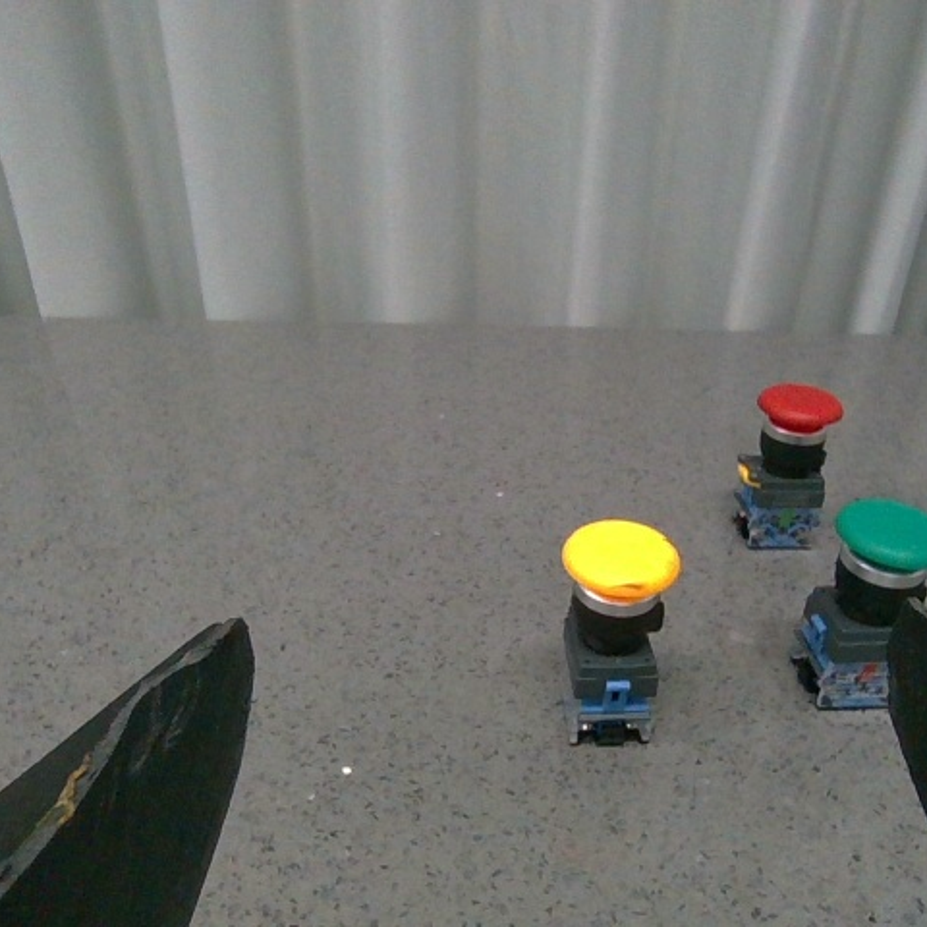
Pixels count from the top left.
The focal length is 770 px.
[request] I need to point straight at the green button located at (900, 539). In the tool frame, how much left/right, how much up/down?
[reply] 131 mm right / 82 mm down.
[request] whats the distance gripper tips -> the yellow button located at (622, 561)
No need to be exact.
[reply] About 154 mm.
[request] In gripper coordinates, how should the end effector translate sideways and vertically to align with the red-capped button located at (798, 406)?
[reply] 134 mm right / 82 mm down.
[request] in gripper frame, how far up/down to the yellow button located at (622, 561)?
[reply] 83 mm down.
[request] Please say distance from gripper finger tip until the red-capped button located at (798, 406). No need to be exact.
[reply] About 289 mm.
